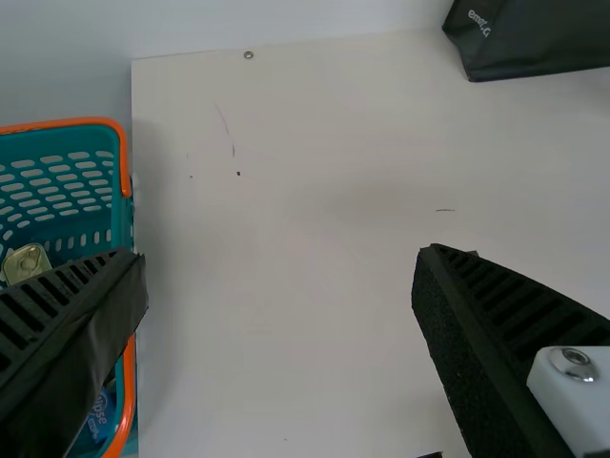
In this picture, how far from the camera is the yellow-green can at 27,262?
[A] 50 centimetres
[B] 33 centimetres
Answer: [A] 50 centimetres
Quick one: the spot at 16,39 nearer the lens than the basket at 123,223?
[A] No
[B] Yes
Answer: [A] No
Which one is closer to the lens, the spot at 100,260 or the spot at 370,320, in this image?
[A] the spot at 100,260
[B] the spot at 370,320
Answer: [A] the spot at 100,260
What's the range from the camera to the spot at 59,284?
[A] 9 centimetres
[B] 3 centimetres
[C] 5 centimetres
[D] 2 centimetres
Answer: [A] 9 centimetres
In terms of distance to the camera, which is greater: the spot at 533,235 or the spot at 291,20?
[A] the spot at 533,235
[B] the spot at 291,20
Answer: [B] the spot at 291,20
